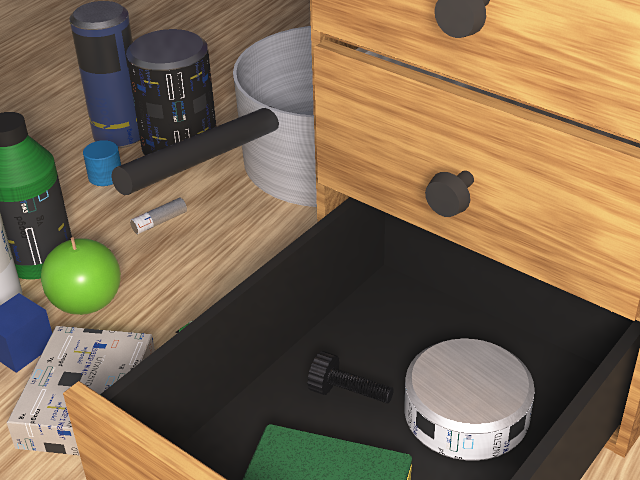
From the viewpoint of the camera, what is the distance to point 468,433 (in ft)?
2.052

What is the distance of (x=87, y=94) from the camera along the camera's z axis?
93.4cm

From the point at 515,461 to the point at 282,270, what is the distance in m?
0.200

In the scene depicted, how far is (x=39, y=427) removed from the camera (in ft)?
2.157

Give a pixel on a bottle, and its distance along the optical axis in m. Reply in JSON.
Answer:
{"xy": [29, 197], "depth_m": 0.769}

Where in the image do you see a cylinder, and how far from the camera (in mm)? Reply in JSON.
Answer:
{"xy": [101, 162], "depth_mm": 901}

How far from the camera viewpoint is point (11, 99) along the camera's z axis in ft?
3.433

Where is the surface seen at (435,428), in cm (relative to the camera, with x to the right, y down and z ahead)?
(7.4, 12.1, 63.5)

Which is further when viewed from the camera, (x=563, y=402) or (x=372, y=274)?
(x=372, y=274)

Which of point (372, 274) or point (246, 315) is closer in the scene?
point (246, 315)

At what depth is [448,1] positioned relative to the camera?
0.510 metres

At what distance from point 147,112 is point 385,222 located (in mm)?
266

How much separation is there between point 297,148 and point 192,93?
0.393 ft

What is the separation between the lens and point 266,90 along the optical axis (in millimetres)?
963

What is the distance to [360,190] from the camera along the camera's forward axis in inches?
26.39

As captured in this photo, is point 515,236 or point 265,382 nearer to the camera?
point 515,236

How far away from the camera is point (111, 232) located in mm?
863

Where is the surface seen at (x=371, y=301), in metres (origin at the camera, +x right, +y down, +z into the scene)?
(0.040, 0.048, 0.769)

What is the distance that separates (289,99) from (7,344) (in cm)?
40.0
